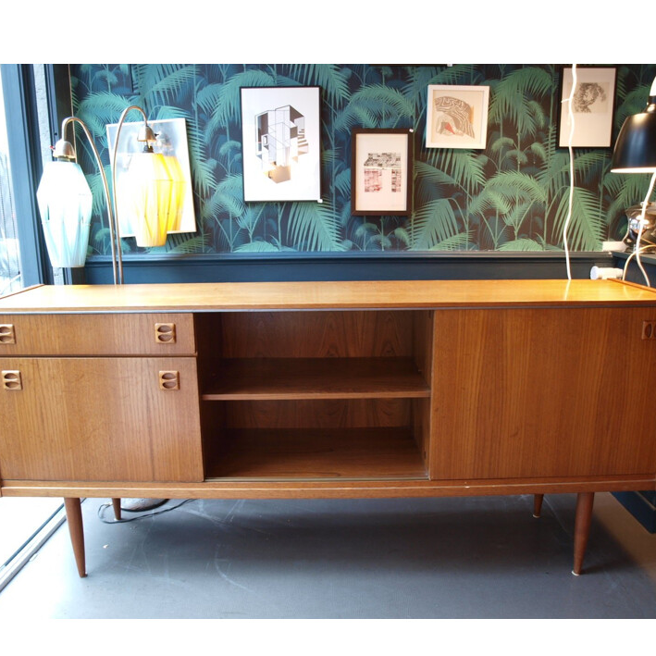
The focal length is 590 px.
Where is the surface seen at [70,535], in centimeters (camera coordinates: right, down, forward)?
(-90, 73, 207)

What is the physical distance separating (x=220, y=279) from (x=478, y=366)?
133 cm

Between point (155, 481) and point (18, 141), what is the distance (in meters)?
1.49

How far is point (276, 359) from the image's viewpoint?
229 centimetres

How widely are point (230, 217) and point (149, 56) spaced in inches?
94.6

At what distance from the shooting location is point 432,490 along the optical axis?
192 cm

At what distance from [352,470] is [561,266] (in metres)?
1.40

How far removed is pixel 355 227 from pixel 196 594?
161cm

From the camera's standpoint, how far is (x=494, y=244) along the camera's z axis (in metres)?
2.65

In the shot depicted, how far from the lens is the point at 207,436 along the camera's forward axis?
78.1 inches

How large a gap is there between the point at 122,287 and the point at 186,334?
57cm

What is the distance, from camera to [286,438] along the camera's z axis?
2.27 metres

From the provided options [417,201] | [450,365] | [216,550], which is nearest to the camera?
[450,365]

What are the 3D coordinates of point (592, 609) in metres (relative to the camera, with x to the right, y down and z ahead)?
(0.84, 0.89, 1.84)

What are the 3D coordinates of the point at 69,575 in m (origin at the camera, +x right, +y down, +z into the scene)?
(-0.91, 0.87, 2.07)

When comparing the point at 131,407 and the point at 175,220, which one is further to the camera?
the point at 175,220

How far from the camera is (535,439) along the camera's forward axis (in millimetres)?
1891

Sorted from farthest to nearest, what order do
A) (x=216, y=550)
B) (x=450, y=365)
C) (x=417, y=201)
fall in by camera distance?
(x=417, y=201), (x=216, y=550), (x=450, y=365)

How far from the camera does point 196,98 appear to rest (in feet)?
8.40

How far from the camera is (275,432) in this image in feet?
7.62

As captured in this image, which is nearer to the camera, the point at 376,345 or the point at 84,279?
the point at 376,345

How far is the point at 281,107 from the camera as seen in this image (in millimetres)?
2533

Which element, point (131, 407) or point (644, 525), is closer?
point (131, 407)
